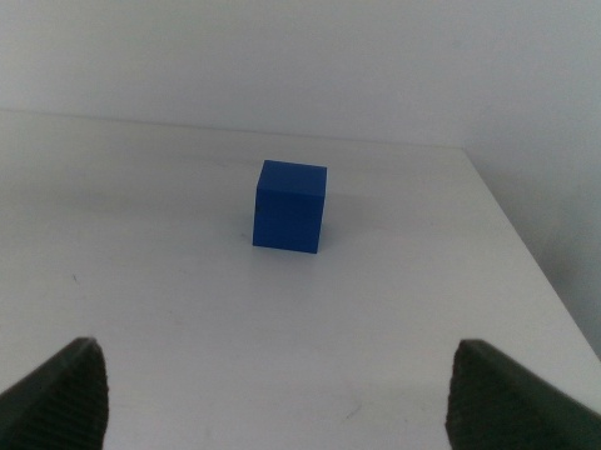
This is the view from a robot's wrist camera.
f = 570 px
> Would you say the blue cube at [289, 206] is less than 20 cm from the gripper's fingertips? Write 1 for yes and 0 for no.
0
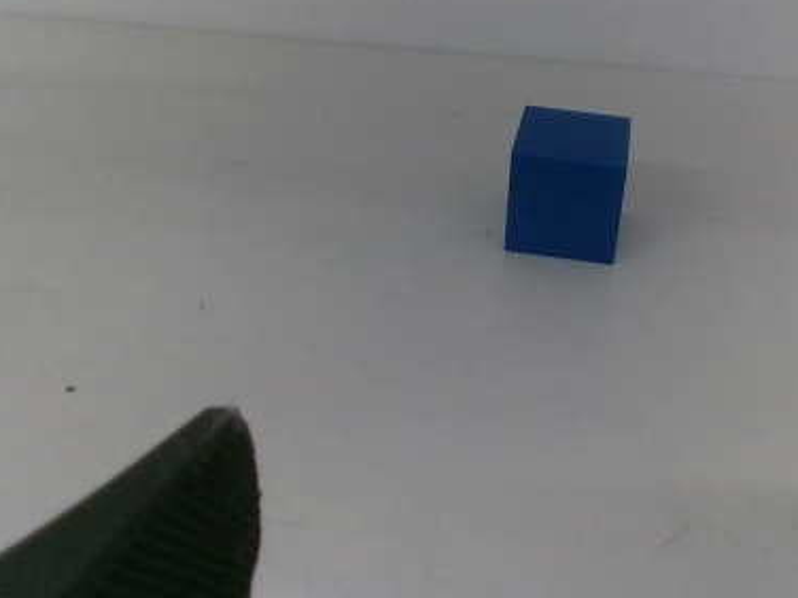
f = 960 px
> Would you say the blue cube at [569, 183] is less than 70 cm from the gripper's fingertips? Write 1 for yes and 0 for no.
1
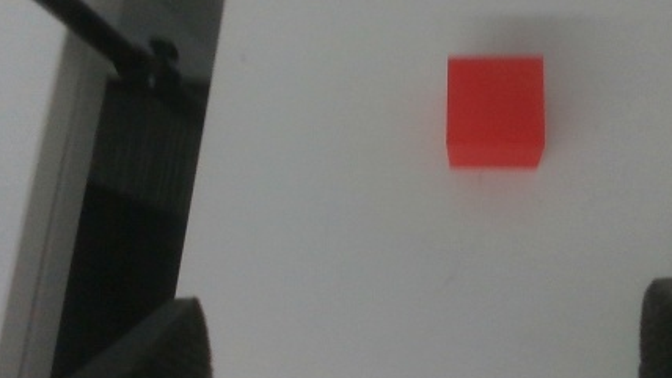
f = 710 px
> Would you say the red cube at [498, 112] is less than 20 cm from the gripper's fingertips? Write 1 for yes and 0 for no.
0
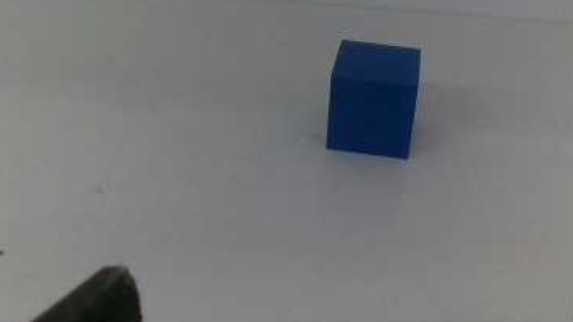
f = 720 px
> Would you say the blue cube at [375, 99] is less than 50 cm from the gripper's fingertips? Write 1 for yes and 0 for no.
1
